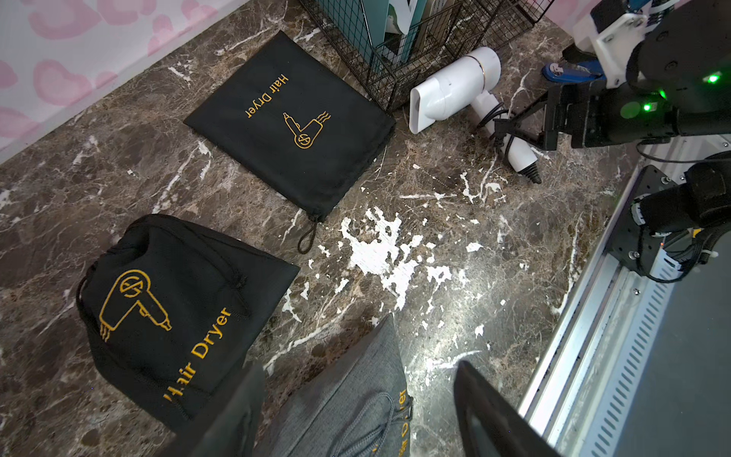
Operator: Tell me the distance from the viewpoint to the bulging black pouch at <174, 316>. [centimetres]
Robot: 24.3
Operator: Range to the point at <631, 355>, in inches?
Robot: 14.8
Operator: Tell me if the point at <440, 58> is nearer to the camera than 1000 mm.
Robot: yes
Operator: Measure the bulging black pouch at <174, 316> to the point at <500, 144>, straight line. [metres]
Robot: 0.482
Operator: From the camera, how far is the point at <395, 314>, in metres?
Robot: 0.347
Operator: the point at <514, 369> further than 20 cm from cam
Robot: yes
